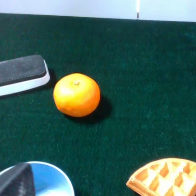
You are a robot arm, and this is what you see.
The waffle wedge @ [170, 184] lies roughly 25.5 cm from the fingertips.
